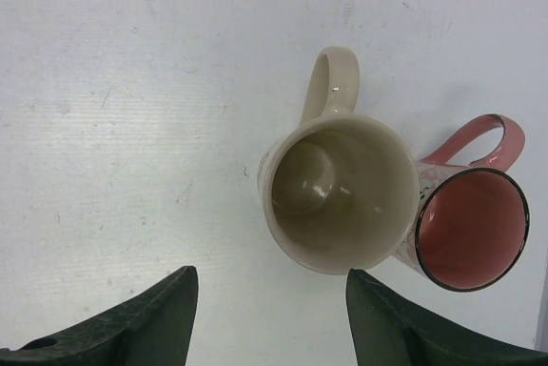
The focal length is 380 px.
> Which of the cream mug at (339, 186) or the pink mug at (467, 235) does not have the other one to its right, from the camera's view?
the pink mug
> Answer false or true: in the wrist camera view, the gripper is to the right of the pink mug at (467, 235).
false
